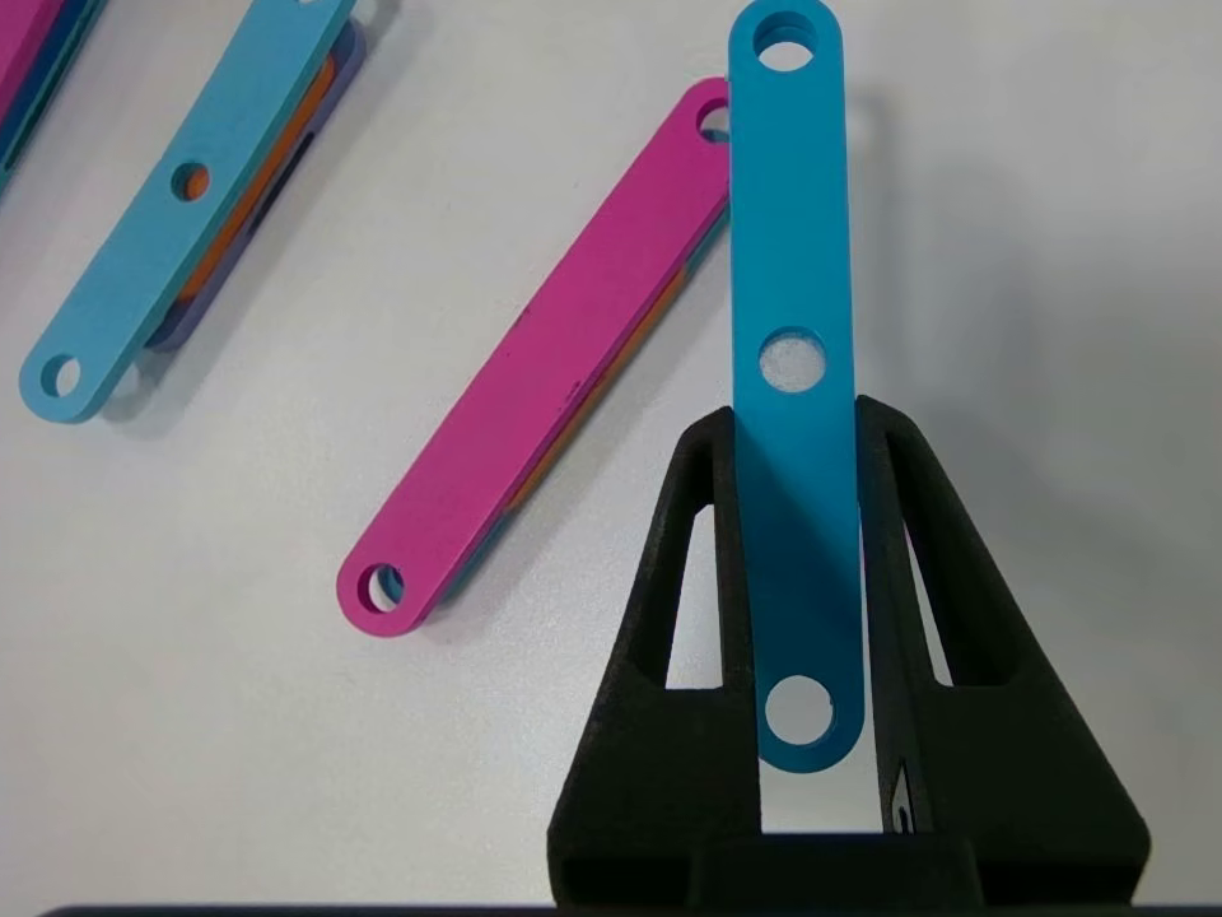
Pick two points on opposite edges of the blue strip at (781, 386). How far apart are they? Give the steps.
Real size ≈ 1.8 cm
Edges: (733, 388), (853, 384)
Apparent size = √((853 - 733)² + (388 - 384)²) = 120 px
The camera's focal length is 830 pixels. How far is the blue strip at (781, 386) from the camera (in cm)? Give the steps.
Depth = focal length × real size / apparent size = 830 × 1.8 / 120 = 12.4 cm
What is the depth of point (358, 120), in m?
0.186
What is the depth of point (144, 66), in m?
0.196
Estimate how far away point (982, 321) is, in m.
0.160
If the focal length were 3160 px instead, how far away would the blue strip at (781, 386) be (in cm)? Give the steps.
Depth = focal length × real size / apparent size = 3160 × 1.8 / 120 = 47.4 cm
